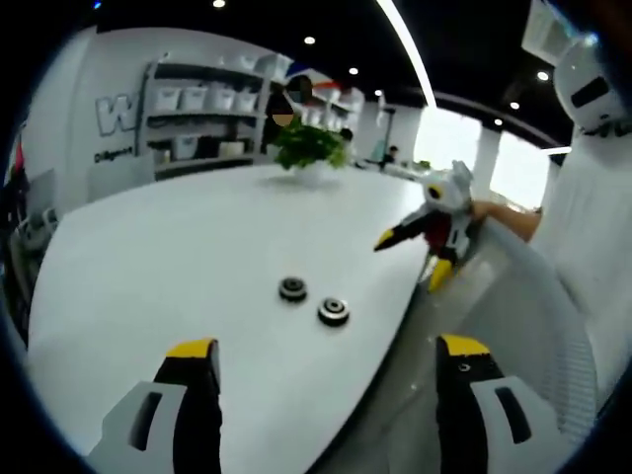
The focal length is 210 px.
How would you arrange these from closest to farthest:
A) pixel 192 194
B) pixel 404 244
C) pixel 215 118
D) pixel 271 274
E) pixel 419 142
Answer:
pixel 271 274 < pixel 404 244 < pixel 192 194 < pixel 215 118 < pixel 419 142

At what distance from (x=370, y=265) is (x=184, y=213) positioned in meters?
0.532

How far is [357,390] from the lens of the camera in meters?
0.188

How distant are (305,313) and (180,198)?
0.649 metres

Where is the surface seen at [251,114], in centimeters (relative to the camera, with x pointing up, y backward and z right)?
(149.8, -201.3, -83.8)

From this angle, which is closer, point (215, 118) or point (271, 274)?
point (271, 274)

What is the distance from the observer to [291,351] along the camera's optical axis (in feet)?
0.741

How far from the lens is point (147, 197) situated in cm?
61.3

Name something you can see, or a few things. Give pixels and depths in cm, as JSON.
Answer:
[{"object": "table", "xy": [149, 258], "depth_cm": 31.7}]

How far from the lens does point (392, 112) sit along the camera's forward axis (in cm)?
185.5

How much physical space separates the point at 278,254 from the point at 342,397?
0.955 feet

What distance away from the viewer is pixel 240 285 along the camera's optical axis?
31.1cm

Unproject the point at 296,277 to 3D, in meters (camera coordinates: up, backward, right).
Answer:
(-0.055, -0.319, -0.041)

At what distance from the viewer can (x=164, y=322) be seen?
0.212 metres

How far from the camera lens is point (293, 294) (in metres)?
0.289

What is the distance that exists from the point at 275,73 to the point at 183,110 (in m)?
1.331

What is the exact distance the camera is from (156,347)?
176mm

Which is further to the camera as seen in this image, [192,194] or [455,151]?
[455,151]
